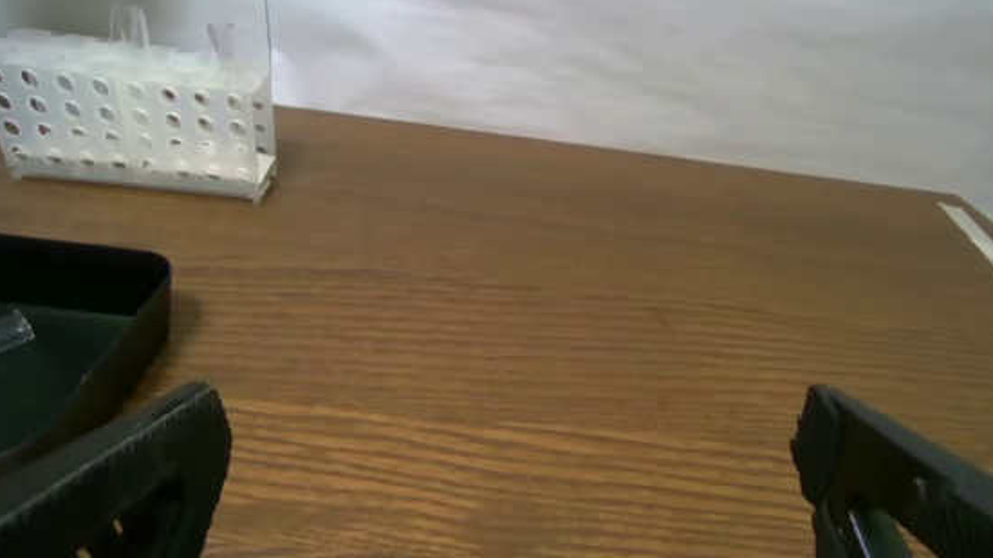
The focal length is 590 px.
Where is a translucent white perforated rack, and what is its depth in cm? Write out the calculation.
Pixel: (118, 112)
Edges: (116, 183), (129, 43)
Apparent size = √((129 - 116)² + (183 - 43)²) = 141 px
Physical size ≈ 10.3 cm
Depth = focal length × physical size / apparent size = 590 × 10.3 / 141 = 43.1 cm
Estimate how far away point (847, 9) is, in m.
0.57
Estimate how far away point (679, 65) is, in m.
0.60
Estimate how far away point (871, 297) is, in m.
0.47
